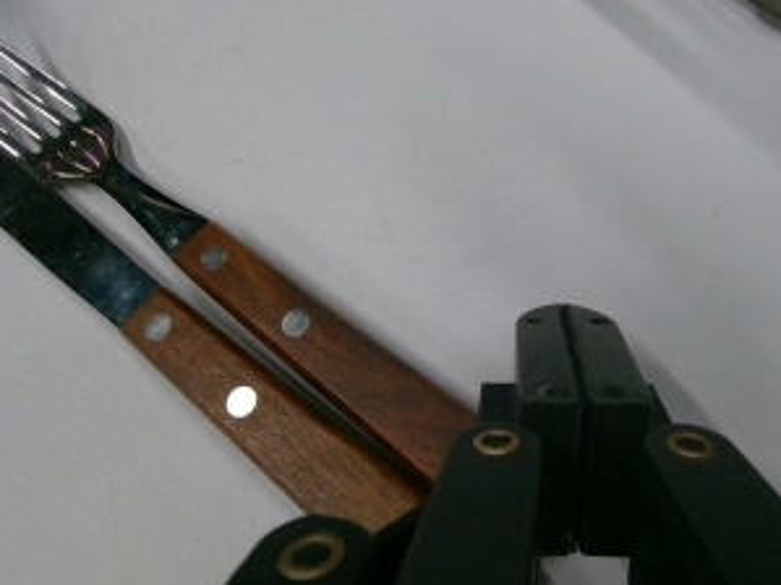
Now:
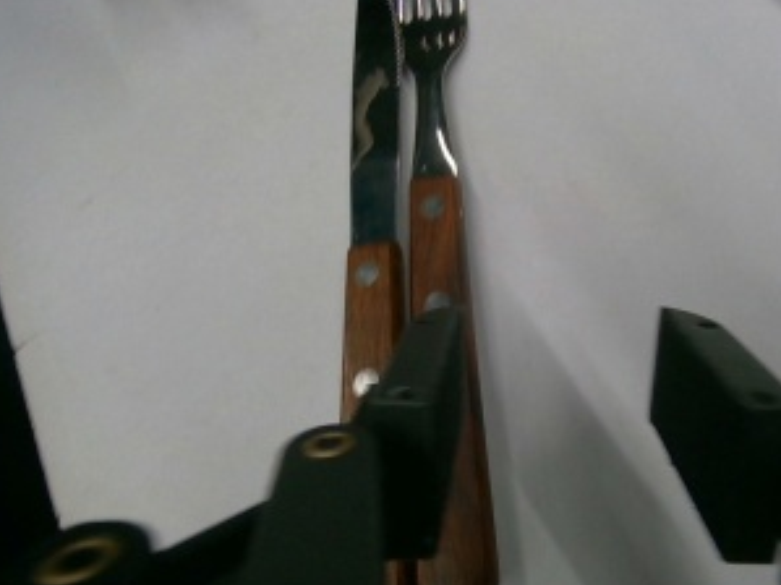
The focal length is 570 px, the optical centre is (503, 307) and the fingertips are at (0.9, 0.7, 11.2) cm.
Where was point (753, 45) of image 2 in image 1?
[580, 66]
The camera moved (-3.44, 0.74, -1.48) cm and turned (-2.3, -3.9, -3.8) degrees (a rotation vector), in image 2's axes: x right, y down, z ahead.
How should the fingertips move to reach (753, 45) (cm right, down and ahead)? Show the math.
In image 1: (580, 66)
Lens distortion: small
With the camera's turn undone = (580, 66) rotated by (2.3, 3.9, 3.8) degrees = (639, 42)
Disparity in x = 639 - 753 = -114 px
Pixels from centre = 639 - 503 = 136 px
Depth = (focal length × move right - pixels from centre × move ahead) / disparity = (570 × (-3.44) - 136 × (-1.48)) / (-114) = (-1960.8 - (-201.28)) / (-114) = -1759.52 / (-114) = 15.4 cm
Right of the camera = (x - centre x) × depth / focal length = (753 - 503) × 15.4 / 570 = 6.8 cm
Down from the camera = (y - centre y) × depth / focal length = (45 - 307) × 15.4 / 570 = -7.1 cm
Offset = (right, down, depth) - fingertips = (6.8, -7.1, 15.4) - (0.9, 0.7, 11.2) = (5.9, -7.8, 4.2) cm
Between the fingers? no
